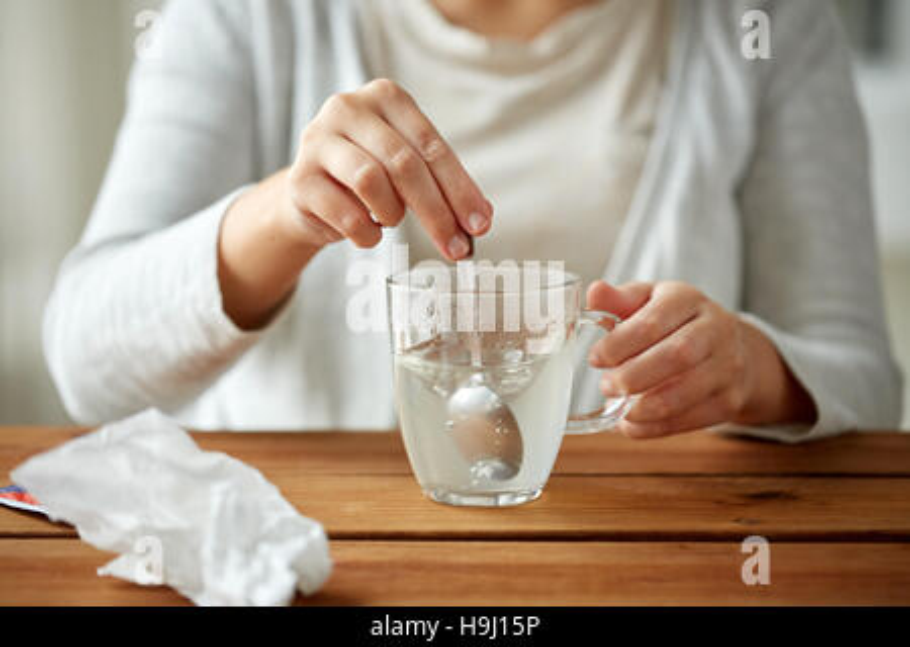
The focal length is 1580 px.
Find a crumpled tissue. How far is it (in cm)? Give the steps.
Location: (178, 516)
Opposite edges: (37, 455), (328, 573)
Span in pixels = √((328 − 37)² + (573 − 455)²) = 314 px
Physical span ≈ 12.9 cm
Distance = focal length × physical span ÷ span in pixels = 1580 × 12.9 ÷ 314 = 64.9 cm
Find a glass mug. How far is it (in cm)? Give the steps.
Location: (488, 377)
Opposite edges: (488, 263), (492, 506)
Span in pixels = √((492 − 488)² + (506 − 263)²) = 243 px
Physical span ≈ 10.9 cm
Distance = focal length × physical span ÷ span in pixels = 1580 × 10.9 ÷ 243 = 70.9 cm
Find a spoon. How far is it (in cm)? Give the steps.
Location: (484, 425)
Opposite edges: (472, 334), (500, 480)
Span in pixels = √((500 − 472)² + (480 − 334)²) = 149 px
Physical span ≈ 6.6 cm
Distance = focal length × physical span ÷ span in pixels = 1580 × 6.6 ÷ 149 = 70.0 cm
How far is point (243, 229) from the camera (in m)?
0.85
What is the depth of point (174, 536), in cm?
64.2
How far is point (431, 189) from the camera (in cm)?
74.1
